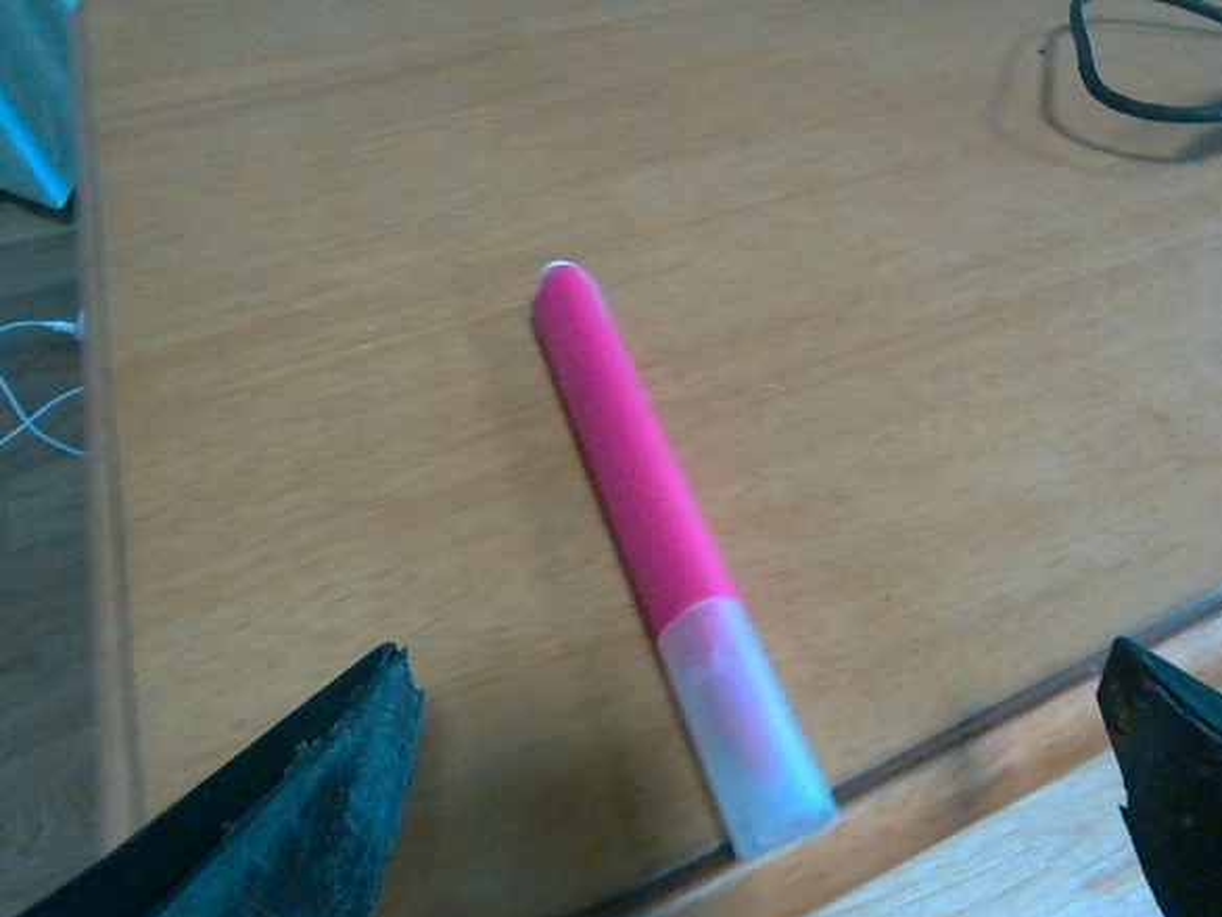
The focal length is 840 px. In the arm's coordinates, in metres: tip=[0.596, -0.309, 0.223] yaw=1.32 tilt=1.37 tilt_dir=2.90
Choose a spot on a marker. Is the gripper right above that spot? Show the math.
Marker: pixel (763, 838)
Spot straight below the gripper: (732, 786)
Error right in the image ≈ 0.005 m
Error up in the image ≈ -0.006 m
Image right, in the arm's axes = (cos(yaw), sin(yaw)) = (cos(1.32), sin(1.32)) = (0.248, 0.969)
Image up, in the arm's axes = (-sin(yaw), cos(yaw)) = (-0.969, 0.248)
Move = error right * image right + error up * image up = 0.005 * (0.248, 0.969) + (-0.006) * (-0.969, 0.248) = (0.007, 0.003) m
Goal = tip + move = (0.596, -0.309) + (0.007, 0.003) = (0.603, -0.306) m
Length of the move = sqrt(0.007^2 + 0.003^2) = 0.008 m
Lined up (within 0.02 m)? 0.008 < 0.02, so yes
